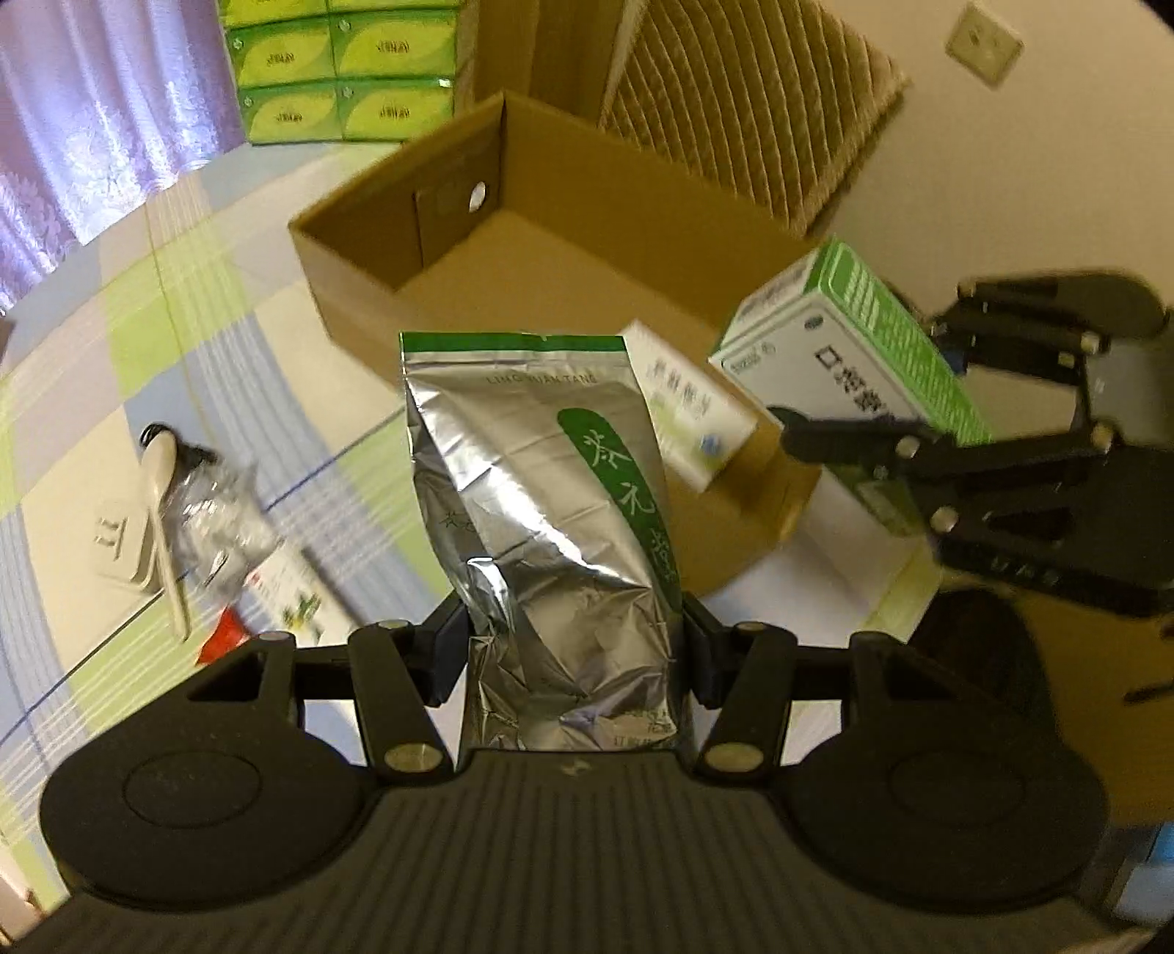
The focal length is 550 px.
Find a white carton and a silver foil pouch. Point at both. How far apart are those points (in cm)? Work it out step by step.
White carton: pixel (694, 412), depth ≈ 39.7 cm
Silver foil pouch: pixel (544, 507), depth ≈ 12.3 cm
Offset across the image ≈ 10.7 cm
Depth offset = 39.7 − 12.3 = 27.4 cm
Straight-line distance = √(offset across the image² + depth offset²) = √(10.7² + 27.4²) = 29.4 cm
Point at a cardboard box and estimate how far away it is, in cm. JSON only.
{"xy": [367, 243], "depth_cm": 35.2}
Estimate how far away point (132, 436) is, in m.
0.339
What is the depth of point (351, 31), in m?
0.374
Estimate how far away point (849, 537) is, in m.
0.388
